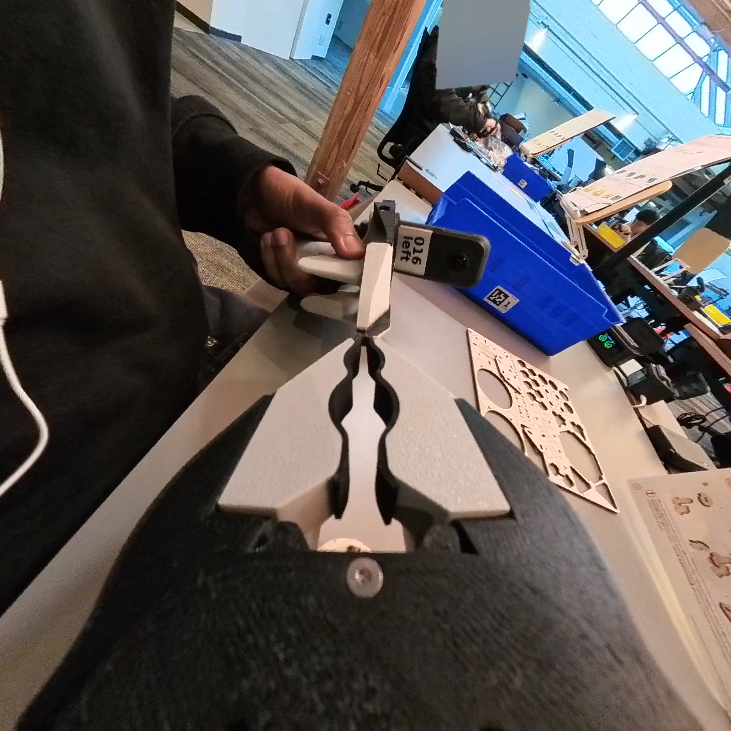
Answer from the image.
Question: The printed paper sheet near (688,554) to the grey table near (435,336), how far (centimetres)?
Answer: 31.6

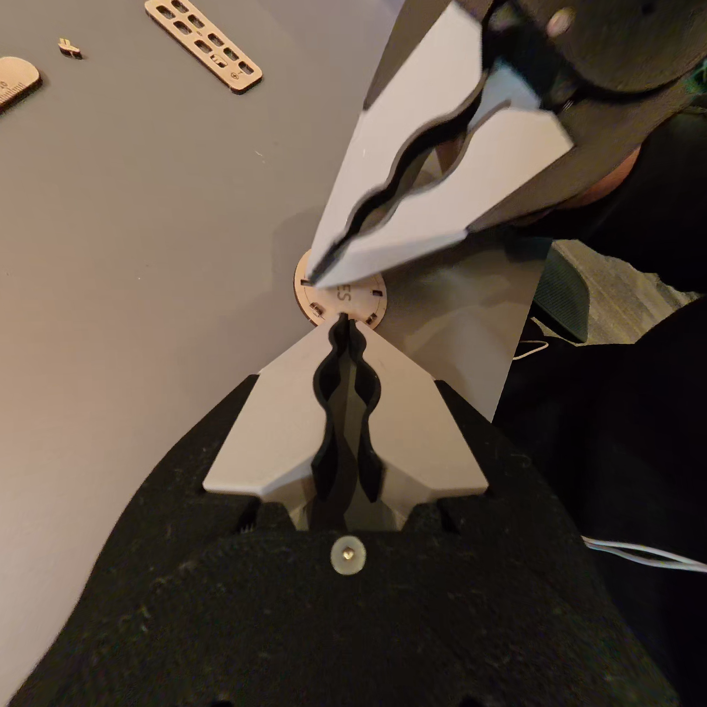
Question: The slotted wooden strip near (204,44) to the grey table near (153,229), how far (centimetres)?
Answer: 11.2

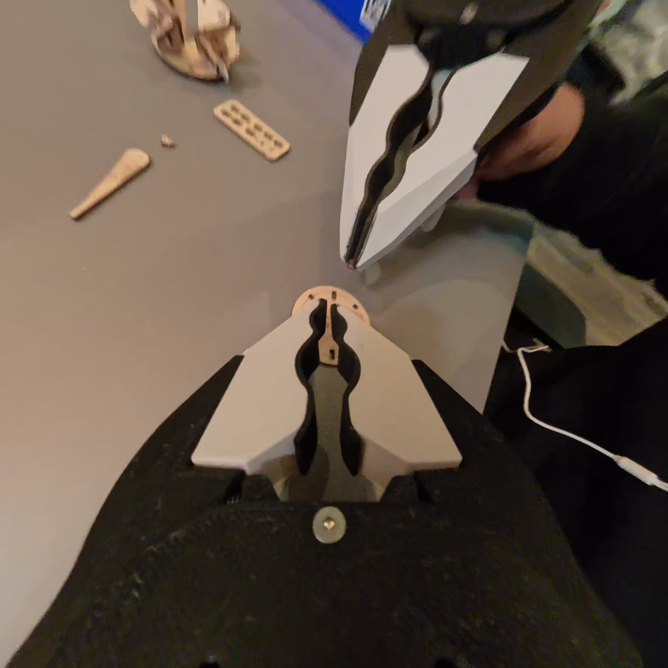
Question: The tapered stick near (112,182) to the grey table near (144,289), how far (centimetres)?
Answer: 6.6

